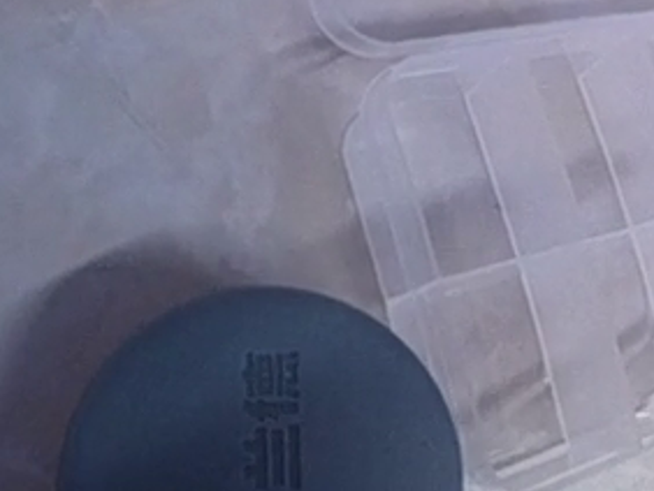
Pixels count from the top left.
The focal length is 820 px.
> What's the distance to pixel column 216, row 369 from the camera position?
9.7 centimetres.
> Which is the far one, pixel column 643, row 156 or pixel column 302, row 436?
Pixel column 643, row 156.
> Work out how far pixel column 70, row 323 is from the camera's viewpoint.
11.0 centimetres.
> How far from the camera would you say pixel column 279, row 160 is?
12.5 centimetres.
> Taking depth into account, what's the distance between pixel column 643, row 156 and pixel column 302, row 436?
8.9 centimetres.
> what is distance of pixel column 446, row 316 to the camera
12.8 centimetres.
